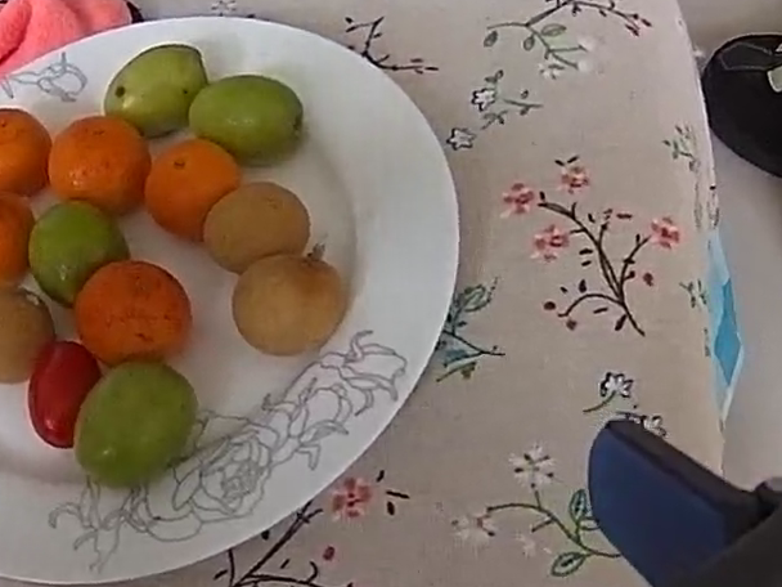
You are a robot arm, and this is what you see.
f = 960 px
Panning which way, left or right, would be a mistake if you want the orange at (131, 310) centred in the shot? -> right
Suppose a camera move to centre the orange at (131, 310) is too large. Which side of centre will the orange at (131, 310) end up on, left or right? -> right
